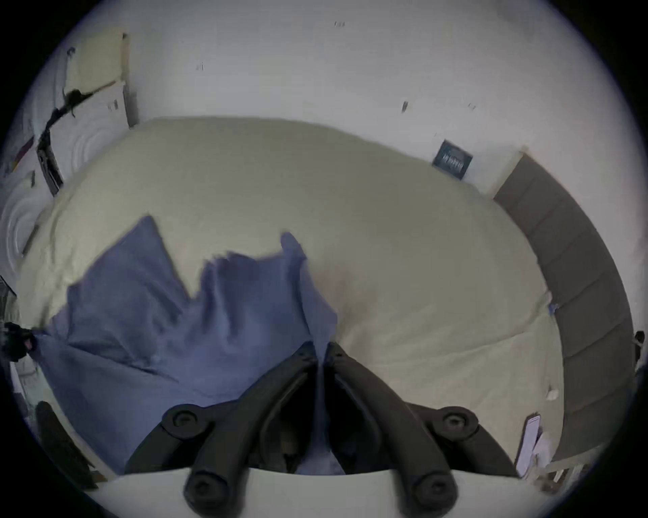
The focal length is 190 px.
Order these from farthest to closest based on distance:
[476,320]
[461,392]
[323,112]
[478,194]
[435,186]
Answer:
[478,194] > [323,112] > [435,186] > [476,320] > [461,392]

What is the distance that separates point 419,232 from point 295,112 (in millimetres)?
726

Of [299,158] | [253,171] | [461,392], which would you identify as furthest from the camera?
[299,158]

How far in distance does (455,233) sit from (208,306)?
0.539m

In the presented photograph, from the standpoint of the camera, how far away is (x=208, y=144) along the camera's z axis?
508 millimetres

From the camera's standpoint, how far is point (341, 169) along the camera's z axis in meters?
0.502

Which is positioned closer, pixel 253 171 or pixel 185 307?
pixel 185 307

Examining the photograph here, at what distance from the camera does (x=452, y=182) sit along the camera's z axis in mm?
727

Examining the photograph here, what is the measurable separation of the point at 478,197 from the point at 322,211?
847 mm

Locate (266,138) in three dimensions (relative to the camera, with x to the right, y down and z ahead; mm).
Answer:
(-212, -444, 592)

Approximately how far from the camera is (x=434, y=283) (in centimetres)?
30.6

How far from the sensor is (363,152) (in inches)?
26.32

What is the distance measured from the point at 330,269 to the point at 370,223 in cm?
14.5

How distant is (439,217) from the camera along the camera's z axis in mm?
449

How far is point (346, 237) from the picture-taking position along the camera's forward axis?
33.3 cm

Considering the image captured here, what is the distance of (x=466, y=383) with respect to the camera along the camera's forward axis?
20.3 centimetres

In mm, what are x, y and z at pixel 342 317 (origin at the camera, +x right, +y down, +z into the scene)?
(23, 76, 243)

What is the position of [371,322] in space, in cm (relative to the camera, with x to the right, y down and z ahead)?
(6.4, 8.6, 24.6)

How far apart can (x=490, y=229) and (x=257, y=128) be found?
3.230 ft

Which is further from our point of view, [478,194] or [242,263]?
[478,194]

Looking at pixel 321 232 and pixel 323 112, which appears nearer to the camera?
pixel 321 232

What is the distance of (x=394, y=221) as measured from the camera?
389 mm

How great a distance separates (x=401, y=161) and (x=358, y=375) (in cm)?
86.1
